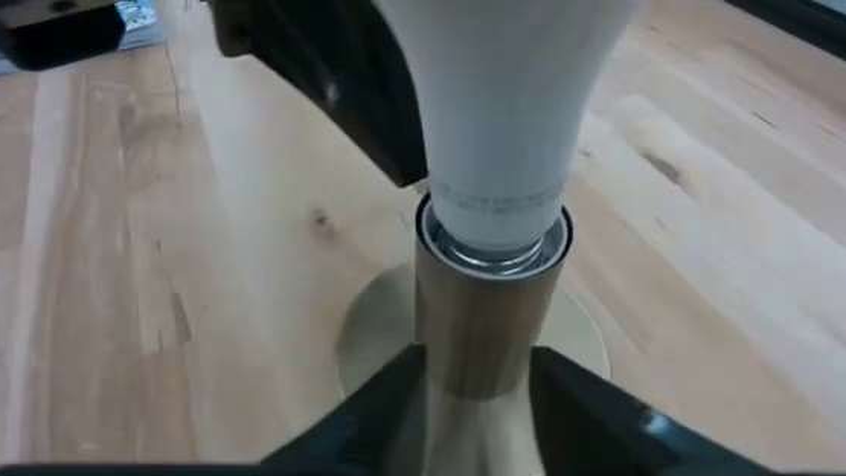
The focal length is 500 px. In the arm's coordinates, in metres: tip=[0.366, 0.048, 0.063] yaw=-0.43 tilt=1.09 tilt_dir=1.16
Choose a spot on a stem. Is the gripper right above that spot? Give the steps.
Stem: pixel (485, 336)
Going straight down, the gripper lands at: (471, 466)
Gap right in the image ~ 0.004 m
Gap up in the image ~ 0.020 m
Image right, in the arm's axes = (cos(yaw), sin(yaw)) = (cos(-0.43), sin(-0.43)) = (0.909, -0.417)
Image up, in the arm's axes = (-sin(yaw), cos(yaw)) = (0.417, 0.909)
Move = gap right * image right + gap up * image up = 0.004 * (0.909, -0.417) + 0.020 * (0.417, 0.909) = (0.012, 0.017) m
New position = tip + move = (0.366, 0.048) + (0.012, 0.017) = (0.378, 0.065) m
Distance to move = sqrt(0.012**2 + 0.017**2) = 0.021 m
Lined up (within 0.02 m)? 0.021 >= 0.02, so no
